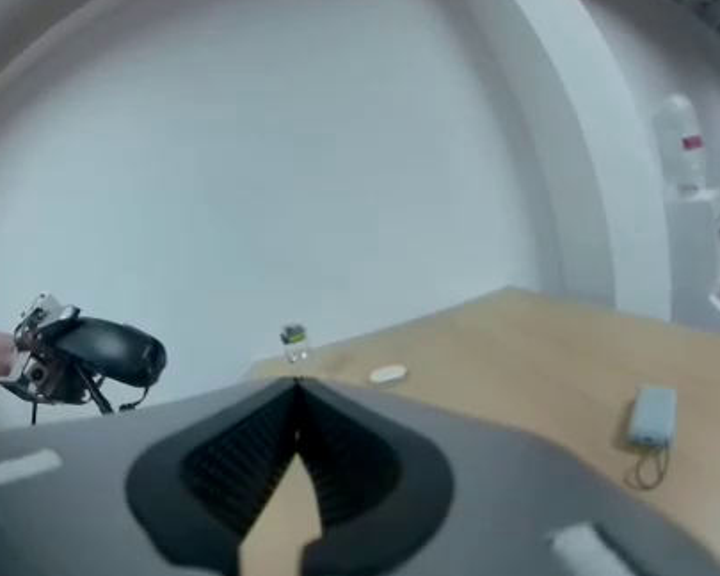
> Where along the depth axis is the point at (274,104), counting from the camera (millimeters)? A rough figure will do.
Approx. 763mm.
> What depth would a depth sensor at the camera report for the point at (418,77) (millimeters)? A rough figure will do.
Approx. 841mm.
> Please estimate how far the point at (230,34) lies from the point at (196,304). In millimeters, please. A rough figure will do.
Approx. 1059mm.
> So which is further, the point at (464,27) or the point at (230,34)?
The point at (464,27).
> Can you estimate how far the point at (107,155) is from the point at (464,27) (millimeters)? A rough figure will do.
Approx. 1591mm.
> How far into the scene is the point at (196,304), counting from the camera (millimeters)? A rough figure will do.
Approx. 812mm.
